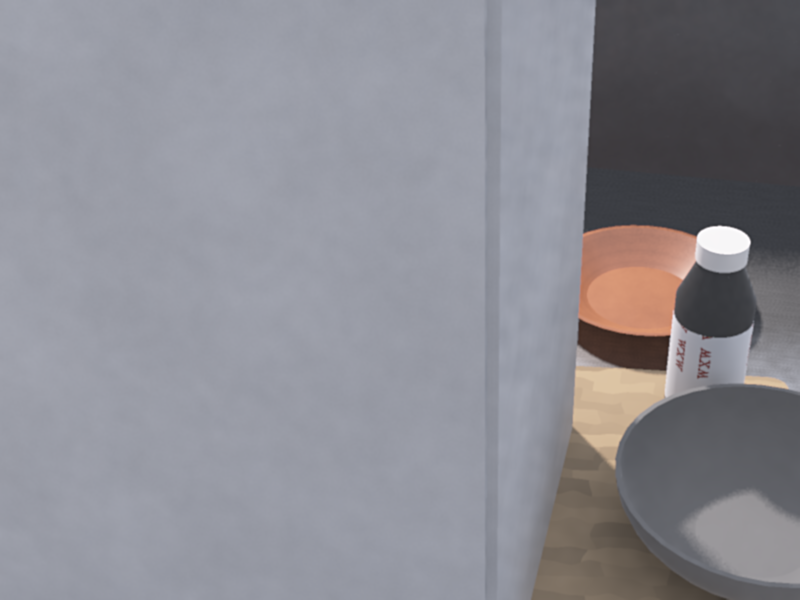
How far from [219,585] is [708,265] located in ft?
1.10

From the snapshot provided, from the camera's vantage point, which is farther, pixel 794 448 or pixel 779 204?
pixel 779 204

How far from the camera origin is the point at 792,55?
1068 mm

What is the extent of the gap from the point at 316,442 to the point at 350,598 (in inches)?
3.70

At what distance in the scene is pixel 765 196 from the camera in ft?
3.32

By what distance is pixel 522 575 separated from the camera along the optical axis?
2.024 ft

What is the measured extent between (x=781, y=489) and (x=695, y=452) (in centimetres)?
5.4

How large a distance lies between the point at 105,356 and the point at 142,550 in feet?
0.39

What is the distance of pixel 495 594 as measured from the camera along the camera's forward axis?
0.53 meters

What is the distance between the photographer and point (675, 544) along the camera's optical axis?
68.9cm

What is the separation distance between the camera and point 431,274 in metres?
0.44

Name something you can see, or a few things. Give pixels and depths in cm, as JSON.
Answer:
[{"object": "bottle", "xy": [712, 314], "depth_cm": 71.8}]

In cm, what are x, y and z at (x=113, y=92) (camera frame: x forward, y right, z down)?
(43.2, -10.2, -7.4)

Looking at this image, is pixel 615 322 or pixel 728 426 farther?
pixel 615 322

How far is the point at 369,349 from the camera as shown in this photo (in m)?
0.47

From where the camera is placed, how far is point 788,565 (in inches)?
26.61

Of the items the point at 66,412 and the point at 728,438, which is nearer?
the point at 66,412

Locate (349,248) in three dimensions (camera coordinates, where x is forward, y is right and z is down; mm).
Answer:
(443, -18, -19)
